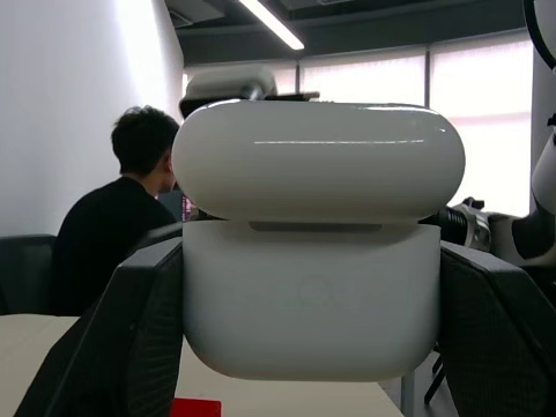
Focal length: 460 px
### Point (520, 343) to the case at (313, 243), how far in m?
0.038

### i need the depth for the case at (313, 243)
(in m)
0.086

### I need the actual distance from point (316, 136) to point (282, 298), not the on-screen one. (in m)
0.030

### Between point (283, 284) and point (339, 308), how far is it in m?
0.011

